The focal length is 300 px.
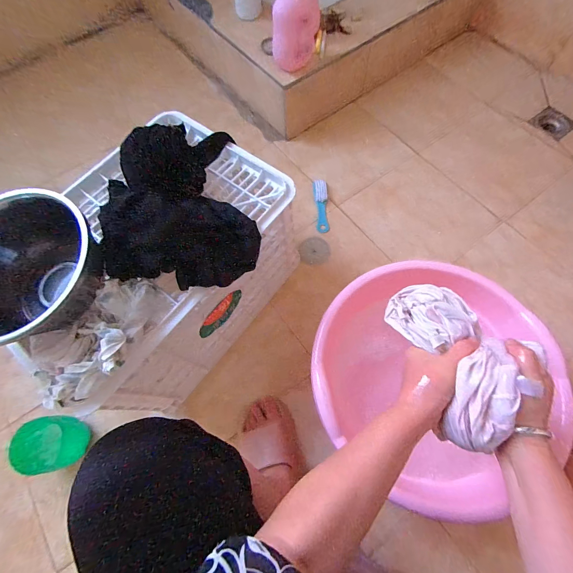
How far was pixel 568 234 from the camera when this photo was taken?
0.73 metres

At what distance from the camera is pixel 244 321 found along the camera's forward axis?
0.65 metres

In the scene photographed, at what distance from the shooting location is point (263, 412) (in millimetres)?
560

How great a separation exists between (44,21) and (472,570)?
1.79 metres

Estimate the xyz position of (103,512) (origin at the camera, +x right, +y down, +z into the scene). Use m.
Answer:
(-0.149, 0.184, 0.241)

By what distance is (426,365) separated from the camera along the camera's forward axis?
1.093 ft

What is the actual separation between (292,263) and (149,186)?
34.4 centimetres

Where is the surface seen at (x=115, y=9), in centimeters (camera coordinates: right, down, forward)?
(-57.9, -93.9, 100.0)

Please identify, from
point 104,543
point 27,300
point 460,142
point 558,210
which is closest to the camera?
point 104,543

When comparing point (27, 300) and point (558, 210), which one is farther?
point (558, 210)

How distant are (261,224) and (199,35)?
0.85m

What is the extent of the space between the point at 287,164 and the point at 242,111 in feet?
0.95

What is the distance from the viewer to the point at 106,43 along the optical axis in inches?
41.00

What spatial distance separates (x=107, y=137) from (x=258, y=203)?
3.172ft

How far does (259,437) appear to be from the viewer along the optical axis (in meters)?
0.54

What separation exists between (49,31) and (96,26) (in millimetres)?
144

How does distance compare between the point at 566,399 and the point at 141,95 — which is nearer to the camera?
the point at 566,399

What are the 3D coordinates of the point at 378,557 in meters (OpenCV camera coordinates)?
(0.160, 0.471, 0.513)

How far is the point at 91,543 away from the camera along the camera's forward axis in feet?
0.75

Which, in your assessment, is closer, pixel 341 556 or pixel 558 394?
pixel 341 556

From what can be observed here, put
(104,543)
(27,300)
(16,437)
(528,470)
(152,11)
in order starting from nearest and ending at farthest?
(104,543)
(528,470)
(27,300)
(16,437)
(152,11)

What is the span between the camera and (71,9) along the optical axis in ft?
3.17

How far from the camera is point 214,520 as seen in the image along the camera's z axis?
0.996ft
